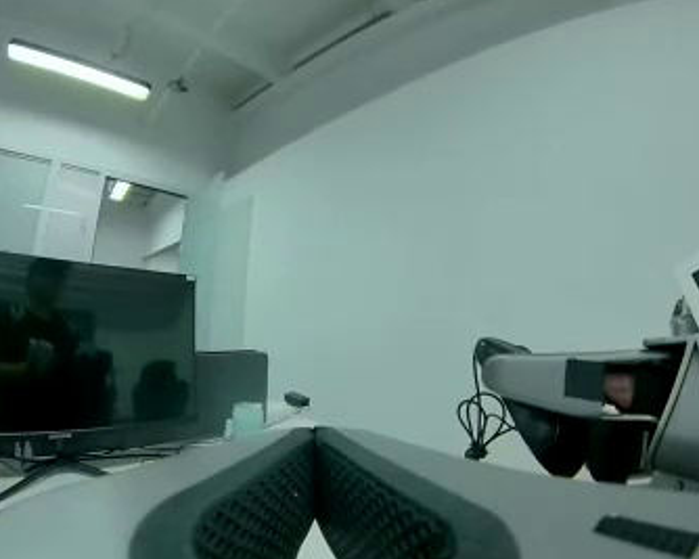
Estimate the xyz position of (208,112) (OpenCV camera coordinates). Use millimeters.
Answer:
(-1857, -2272, 3683)

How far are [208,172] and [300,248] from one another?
2.23m

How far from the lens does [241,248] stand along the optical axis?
2.92m

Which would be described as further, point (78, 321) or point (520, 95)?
point (520, 95)

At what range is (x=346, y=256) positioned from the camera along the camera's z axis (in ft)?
6.96

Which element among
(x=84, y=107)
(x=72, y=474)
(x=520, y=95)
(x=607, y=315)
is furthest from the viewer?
(x=84, y=107)

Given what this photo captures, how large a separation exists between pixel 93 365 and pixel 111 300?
6.16 inches

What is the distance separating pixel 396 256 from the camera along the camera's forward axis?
6.191 feet

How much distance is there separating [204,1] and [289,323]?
3.12 metres

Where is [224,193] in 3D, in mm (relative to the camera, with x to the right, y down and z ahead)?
(-1404, -985, 3343)

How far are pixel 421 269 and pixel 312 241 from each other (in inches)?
35.89

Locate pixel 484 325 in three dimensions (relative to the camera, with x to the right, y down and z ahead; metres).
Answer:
(0.672, 0.228, 1.522)

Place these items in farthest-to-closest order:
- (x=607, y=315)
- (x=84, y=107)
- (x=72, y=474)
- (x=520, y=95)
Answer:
(x=84, y=107)
(x=520, y=95)
(x=607, y=315)
(x=72, y=474)

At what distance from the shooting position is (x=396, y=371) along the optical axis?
5.824ft

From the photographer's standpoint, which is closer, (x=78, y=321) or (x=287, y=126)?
(x=78, y=321)

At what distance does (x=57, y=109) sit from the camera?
223.0 cm

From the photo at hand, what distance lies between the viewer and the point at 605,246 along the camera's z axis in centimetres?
122.8

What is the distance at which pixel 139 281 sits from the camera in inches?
26.24

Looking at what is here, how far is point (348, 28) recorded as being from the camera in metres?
2.69

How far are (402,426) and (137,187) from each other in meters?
3.52

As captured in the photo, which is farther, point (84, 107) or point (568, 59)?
point (84, 107)

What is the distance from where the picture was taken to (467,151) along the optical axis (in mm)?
1688

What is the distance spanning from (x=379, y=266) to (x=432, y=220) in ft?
1.38
